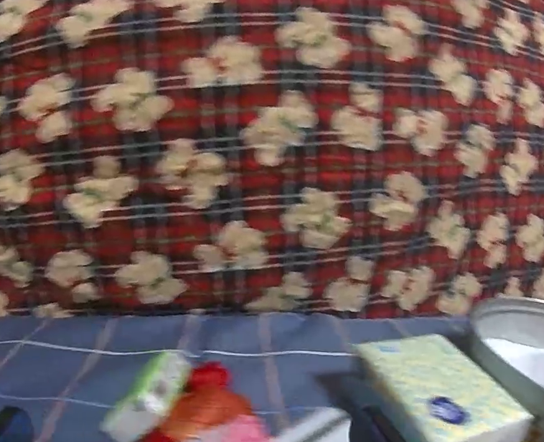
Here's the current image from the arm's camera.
> what depth is the surface at (65, 396) at
(Unit: centimeters) No need to be exact. Number only.
26
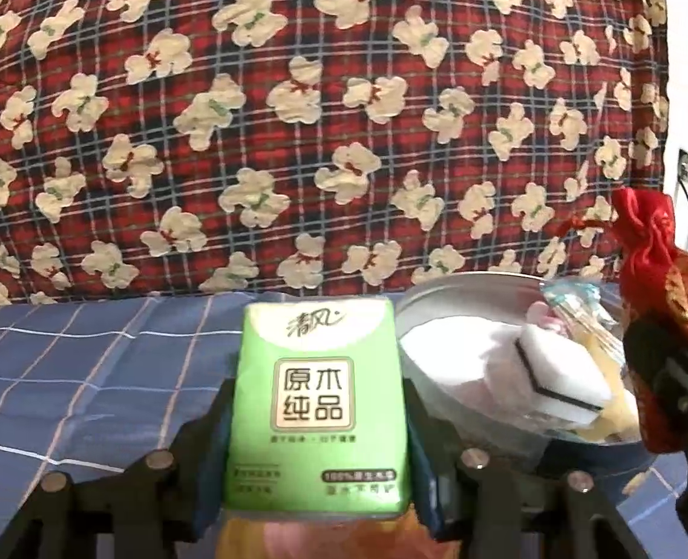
> what depth is the surface at (446, 461) at
(Unit: centimeters) No need to be exact. Number only.
8
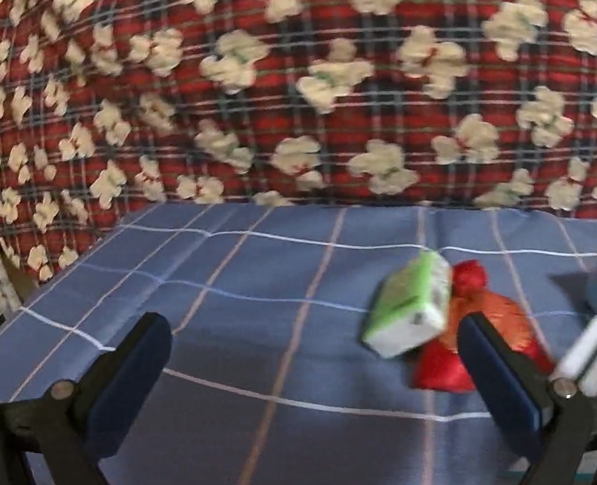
> what depth is the surface at (236, 36) at
(Unit: centimeters) No need to be exact. Number only.
32
